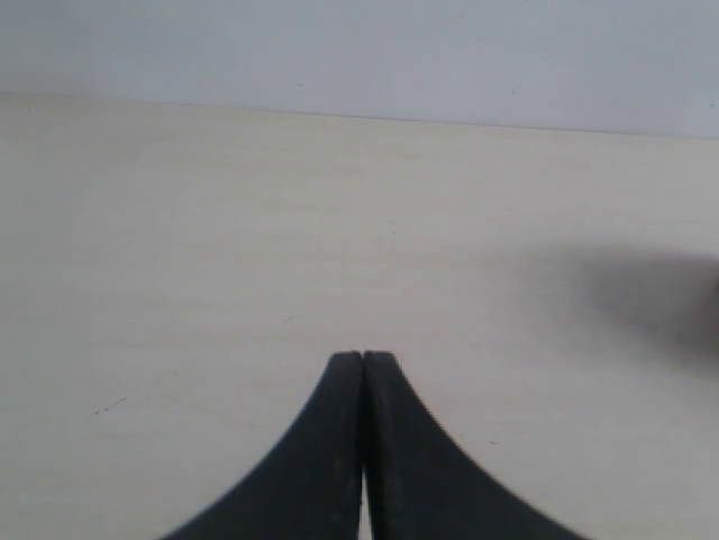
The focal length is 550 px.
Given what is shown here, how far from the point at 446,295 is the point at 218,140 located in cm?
31.6

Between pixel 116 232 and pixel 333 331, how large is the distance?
0.200 metres

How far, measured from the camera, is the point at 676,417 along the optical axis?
33.6cm

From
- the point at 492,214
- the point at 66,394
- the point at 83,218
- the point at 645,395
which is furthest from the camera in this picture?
the point at 492,214

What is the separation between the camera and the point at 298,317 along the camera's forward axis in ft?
1.244

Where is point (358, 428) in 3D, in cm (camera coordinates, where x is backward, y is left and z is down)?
(-9.2, 0.0, 3.0)

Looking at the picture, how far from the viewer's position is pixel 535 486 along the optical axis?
11.46 inches

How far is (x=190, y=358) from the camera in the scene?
0.342m

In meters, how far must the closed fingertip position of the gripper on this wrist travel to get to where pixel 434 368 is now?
0.241

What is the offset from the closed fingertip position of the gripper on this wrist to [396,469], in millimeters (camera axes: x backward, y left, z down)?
(46, -3, -2)

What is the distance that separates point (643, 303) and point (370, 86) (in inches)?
15.05

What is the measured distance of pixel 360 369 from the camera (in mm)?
105

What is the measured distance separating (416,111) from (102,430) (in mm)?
502

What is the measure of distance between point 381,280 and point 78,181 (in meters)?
0.291

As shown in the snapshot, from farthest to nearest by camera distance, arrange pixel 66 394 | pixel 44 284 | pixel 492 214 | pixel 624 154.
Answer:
1. pixel 624 154
2. pixel 492 214
3. pixel 44 284
4. pixel 66 394

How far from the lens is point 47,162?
20.43 inches

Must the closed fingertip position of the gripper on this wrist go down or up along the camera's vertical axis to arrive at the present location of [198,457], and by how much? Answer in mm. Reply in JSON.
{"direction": "down", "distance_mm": 78}

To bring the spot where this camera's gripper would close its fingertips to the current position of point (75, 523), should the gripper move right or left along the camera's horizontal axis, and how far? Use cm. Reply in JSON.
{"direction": "left", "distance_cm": 13.2}

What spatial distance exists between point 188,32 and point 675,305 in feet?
1.774

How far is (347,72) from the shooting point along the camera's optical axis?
25.25 inches

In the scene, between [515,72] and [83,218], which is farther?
[515,72]

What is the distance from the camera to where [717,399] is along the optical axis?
0.350 metres

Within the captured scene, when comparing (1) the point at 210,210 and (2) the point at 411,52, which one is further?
(2) the point at 411,52

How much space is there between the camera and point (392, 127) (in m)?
0.653

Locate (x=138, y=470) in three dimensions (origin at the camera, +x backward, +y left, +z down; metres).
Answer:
(-0.281, 0.110, 0.113)

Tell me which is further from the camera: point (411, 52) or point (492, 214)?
point (411, 52)

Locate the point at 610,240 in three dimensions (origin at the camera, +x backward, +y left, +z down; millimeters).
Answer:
(-492, -224, -4)
